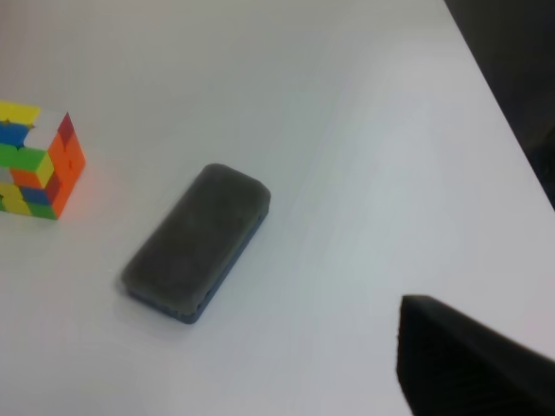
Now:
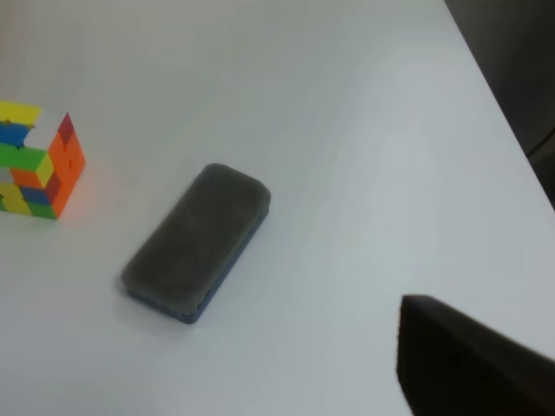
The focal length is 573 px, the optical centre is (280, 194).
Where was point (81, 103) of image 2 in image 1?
[112, 103]
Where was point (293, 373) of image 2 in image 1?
[316, 367]
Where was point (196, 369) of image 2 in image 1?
[216, 358]
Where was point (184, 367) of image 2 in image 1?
[205, 356]
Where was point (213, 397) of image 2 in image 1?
[233, 387]
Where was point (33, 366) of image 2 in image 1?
[52, 349]
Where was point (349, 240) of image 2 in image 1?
[375, 238]
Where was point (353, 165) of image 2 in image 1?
[379, 167]
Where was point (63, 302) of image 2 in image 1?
[85, 288]
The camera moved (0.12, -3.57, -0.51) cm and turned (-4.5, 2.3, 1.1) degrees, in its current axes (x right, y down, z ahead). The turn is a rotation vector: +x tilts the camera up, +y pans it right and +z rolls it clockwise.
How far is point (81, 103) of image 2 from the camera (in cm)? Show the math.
Same point in image 1: (112, 103)
Lens distortion: small
Without the rotation = (112, 103) rotated by (4.5, -2.3, -1.1) degrees = (82, 58)
Shift in y = 58 - 103 = -45 px
Pixels from centre = 58 - 194 = -136 px
Depth = (focal length * move down - pixels from centre * move ahead) / shift = (573 * (-3.57) - (-136) * (-0.51)) / (-45) = (-2045.61 - 69.36) / (-45) = -2114.97 / (-45) = 47.0 cm
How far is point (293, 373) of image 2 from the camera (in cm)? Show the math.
Same point in image 1: (316, 367)
Lens distortion: small
Without the rotation = (316, 367) rotated by (4.5, -2.3, -1.1) degrees = (295, 318)
Shift in y = 318 - 373 = -55 px
Pixels from centre = 318 - 194 = 124 px
Depth = (focal length * move down - pixels from centre * move ahead) / shift = (573 * (-3.57) - 124 * (-0.51)) / (-55) = (-2045.61 - (-63.24)) / (-55) = -1982.37 / (-55) = 36.0 cm
